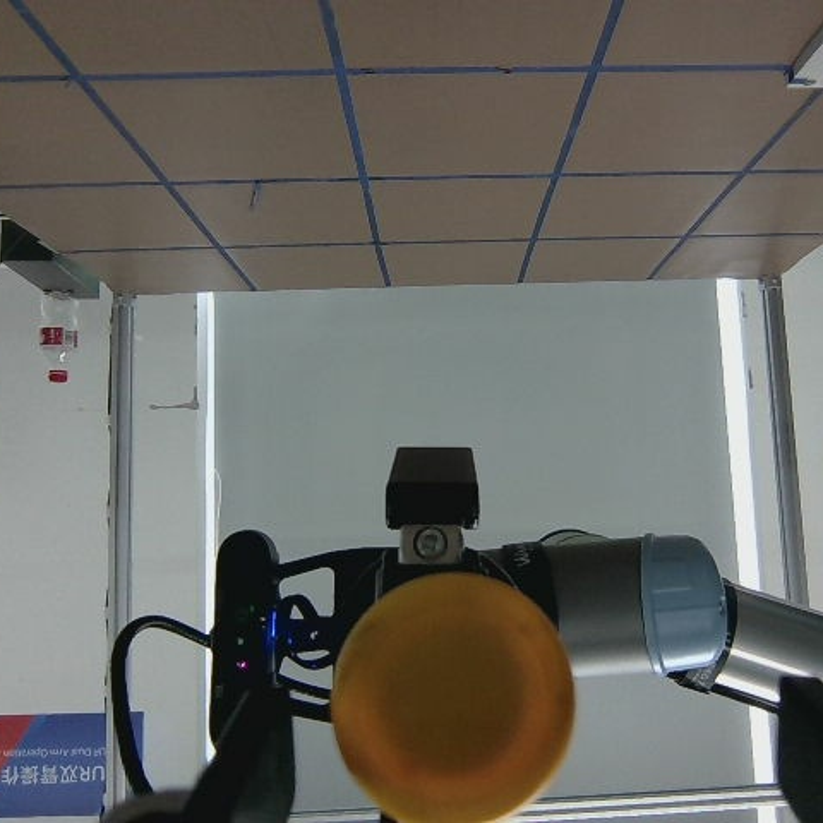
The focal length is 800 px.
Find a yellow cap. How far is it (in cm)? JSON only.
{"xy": [455, 690], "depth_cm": 13.5}
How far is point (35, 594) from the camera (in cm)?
235.0
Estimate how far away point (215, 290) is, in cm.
142.1
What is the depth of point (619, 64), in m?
0.752
